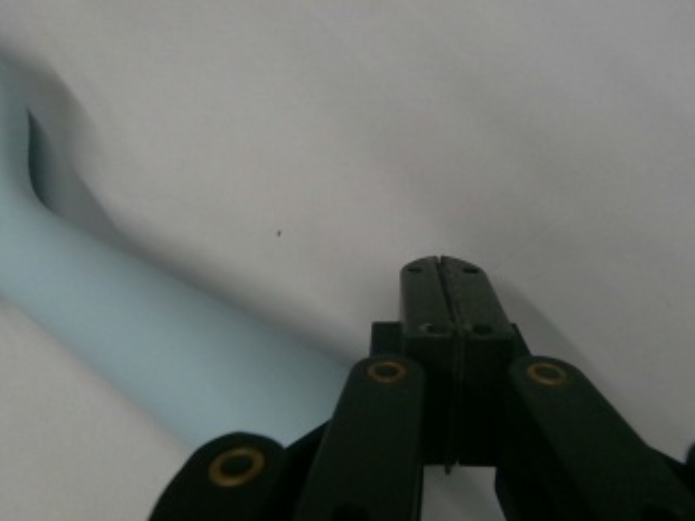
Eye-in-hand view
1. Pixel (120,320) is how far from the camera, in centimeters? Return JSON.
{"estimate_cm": 12}
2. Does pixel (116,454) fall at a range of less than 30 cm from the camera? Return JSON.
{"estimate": true}
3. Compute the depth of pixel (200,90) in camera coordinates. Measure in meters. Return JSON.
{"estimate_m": 0.14}
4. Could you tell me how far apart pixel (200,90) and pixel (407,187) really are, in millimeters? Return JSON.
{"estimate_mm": 66}
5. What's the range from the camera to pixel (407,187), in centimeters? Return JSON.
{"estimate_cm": 12}
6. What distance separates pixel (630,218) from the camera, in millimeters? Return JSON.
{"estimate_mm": 116}
